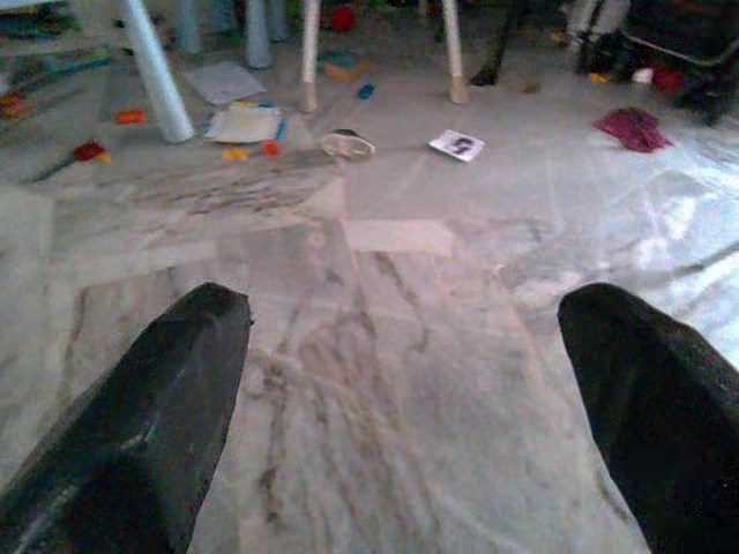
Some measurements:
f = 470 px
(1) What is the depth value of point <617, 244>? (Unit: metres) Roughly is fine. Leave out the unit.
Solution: 1.13
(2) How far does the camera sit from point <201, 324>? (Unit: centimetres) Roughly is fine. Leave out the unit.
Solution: 8
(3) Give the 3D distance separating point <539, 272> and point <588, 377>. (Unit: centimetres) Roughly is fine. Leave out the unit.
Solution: 102
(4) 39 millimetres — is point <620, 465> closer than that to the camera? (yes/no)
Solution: no
